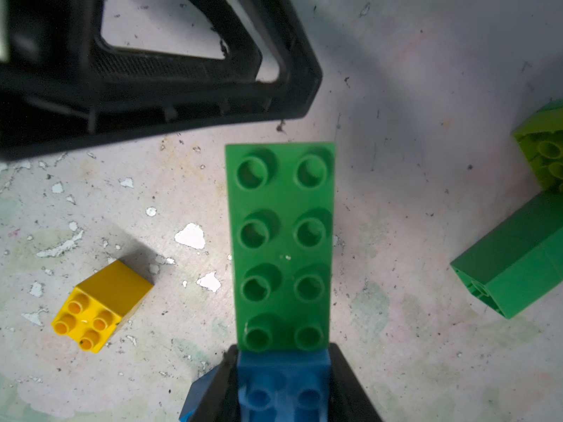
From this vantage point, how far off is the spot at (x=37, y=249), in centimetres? 17.1
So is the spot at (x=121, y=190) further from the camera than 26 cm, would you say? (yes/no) no
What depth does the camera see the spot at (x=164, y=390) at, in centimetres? 19.7
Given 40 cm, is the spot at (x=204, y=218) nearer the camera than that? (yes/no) yes
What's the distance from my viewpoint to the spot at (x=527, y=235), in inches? 6.2
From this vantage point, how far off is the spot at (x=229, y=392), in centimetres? 7.0
